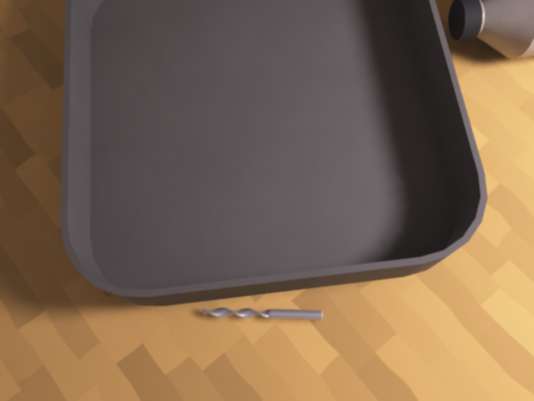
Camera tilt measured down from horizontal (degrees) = 71
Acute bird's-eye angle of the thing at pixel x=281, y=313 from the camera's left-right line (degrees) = 2
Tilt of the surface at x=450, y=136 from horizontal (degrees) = 90
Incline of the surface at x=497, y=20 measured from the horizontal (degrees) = 58
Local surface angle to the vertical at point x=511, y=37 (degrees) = 9
